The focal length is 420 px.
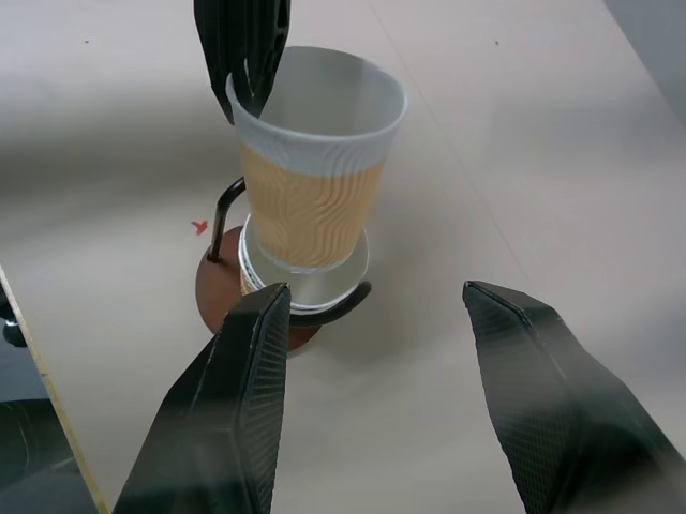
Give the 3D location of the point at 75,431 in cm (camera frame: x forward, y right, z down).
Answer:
(27.8, -17.4, 11.6)

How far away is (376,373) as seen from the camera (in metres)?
0.33

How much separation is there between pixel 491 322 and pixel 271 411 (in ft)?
0.16

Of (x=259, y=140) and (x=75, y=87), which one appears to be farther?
(x=75, y=87)

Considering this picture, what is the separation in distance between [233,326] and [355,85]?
15.9 cm

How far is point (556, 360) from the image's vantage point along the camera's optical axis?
0.217 ft

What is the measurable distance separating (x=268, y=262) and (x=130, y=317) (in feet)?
0.45

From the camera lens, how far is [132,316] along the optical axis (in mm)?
306

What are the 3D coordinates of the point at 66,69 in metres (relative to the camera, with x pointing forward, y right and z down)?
(0.345, -0.223, -0.155)

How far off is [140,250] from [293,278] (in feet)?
0.49

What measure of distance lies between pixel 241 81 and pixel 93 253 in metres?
0.21

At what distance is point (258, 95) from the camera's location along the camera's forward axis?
0.557 feet

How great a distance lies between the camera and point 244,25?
0.15 m

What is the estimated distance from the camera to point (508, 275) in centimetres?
43.0

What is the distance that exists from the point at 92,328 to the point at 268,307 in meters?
0.27

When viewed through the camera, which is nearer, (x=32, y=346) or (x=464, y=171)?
(x=32, y=346)

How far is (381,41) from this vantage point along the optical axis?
0.46 metres

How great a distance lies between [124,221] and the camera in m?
0.32

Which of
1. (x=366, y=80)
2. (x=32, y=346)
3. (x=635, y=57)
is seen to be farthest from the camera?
(x=635, y=57)

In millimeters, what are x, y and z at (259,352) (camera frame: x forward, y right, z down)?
(71, -13, 16)

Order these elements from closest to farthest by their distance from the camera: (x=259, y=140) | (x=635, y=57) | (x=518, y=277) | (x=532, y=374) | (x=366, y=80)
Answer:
(x=532, y=374)
(x=259, y=140)
(x=366, y=80)
(x=518, y=277)
(x=635, y=57)

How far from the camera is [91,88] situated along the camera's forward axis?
34.5 cm

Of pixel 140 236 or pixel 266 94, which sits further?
pixel 140 236
